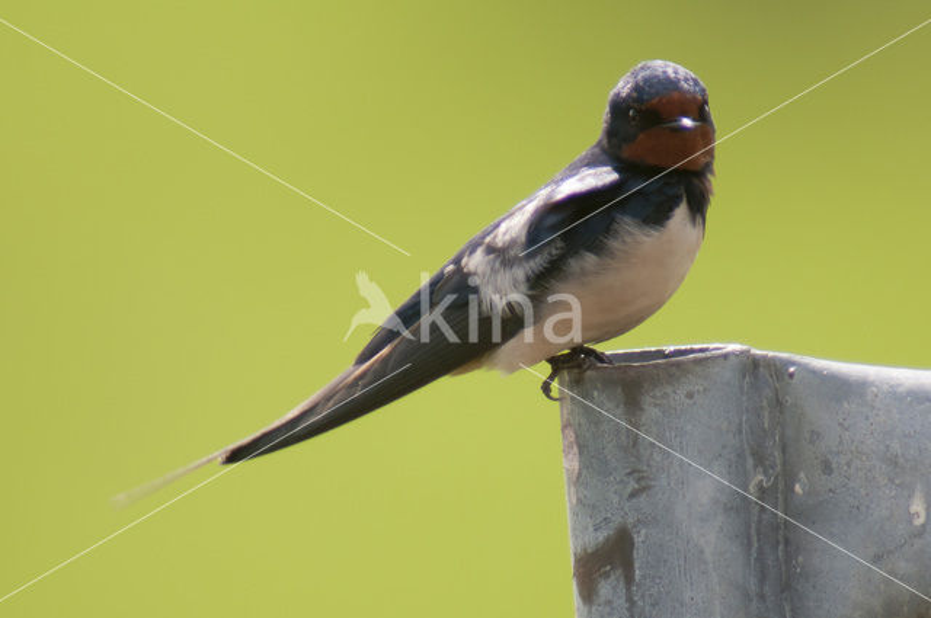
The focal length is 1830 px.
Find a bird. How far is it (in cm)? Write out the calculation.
Position in the image: (543, 265)
Opposite edges: (150, 487), (713, 134)
Size in the image = √((713 - 150)² + (487 - 134)²) = 665 px
Physical size ≈ 16.5 cm
Depth = focal length · physical size / size in the image = 1830 · 16.5 / 665 = 45.4 cm
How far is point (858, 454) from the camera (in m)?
0.338
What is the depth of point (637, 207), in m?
0.449
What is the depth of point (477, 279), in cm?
46.0
